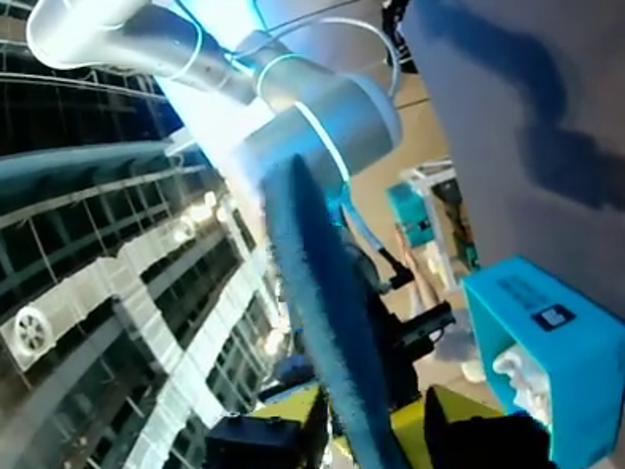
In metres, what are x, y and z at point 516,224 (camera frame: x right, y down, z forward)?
(0.406, -0.025, 0.589)

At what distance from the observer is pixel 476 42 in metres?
0.46

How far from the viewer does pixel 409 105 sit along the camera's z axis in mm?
2075

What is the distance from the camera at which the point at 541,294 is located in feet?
1.48

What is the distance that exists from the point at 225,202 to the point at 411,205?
5395 millimetres

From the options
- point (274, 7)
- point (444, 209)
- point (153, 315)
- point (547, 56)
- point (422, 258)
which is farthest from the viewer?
point (153, 315)

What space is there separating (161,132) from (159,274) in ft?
8.90

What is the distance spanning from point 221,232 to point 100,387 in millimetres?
4032

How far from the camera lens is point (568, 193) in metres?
0.36

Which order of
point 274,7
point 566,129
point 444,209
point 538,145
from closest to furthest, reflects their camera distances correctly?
point 566,129 < point 538,145 < point 274,7 < point 444,209

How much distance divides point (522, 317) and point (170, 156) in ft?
21.77

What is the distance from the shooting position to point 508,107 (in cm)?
45.6

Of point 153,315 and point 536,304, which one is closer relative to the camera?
point 536,304

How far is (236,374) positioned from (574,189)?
6244 mm

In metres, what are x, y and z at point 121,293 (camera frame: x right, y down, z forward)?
(-2.582, 0.709, 3.928)

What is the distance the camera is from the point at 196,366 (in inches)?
186.49

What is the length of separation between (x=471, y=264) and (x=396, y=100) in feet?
3.99

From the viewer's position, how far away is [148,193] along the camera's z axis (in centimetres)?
544.5

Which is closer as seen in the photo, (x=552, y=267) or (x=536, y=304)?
(x=536, y=304)

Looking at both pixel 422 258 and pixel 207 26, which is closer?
pixel 207 26

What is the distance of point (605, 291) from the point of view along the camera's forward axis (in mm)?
325

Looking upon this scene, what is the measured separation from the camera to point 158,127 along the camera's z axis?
5828mm

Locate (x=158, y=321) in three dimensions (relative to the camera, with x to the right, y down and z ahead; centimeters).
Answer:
(-225.1, 117.7, 435.0)
